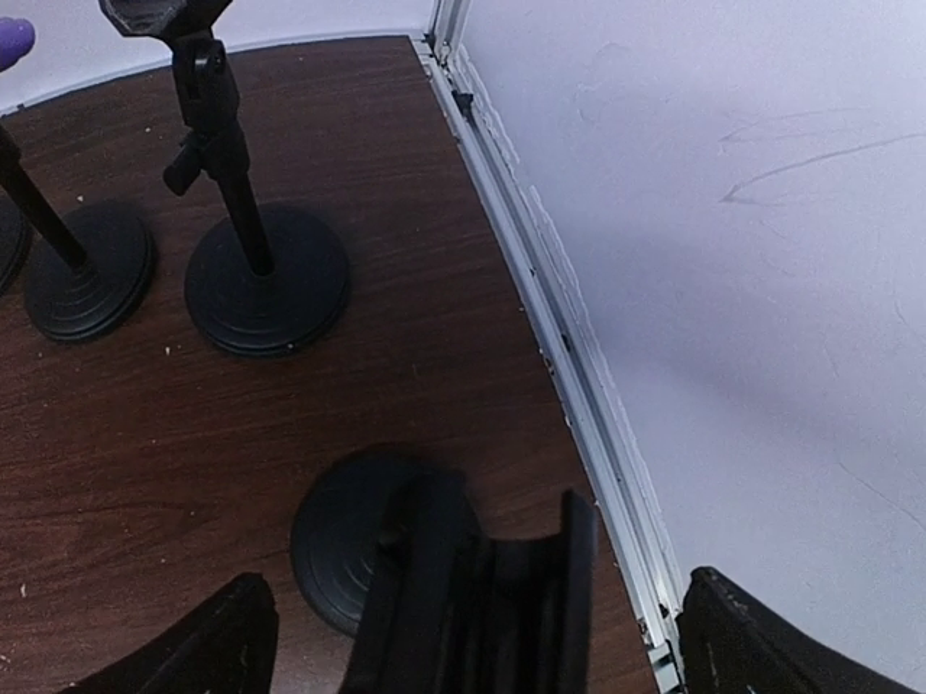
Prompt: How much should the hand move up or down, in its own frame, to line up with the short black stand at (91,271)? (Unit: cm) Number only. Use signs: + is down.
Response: -2.5

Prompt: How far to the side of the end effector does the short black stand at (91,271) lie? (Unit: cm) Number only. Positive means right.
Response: -26.4

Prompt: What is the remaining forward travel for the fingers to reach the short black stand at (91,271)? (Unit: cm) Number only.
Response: 20.2

